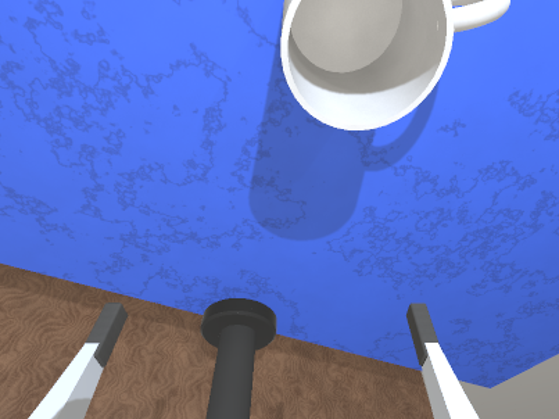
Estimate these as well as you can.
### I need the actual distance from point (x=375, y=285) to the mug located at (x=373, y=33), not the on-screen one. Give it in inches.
10.2 in

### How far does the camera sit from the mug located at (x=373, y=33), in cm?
21.8 cm

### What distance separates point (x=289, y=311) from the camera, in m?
0.415 m

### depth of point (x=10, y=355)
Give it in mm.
443 mm

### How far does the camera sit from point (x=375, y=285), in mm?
381 mm

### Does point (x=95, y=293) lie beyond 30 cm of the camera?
Yes

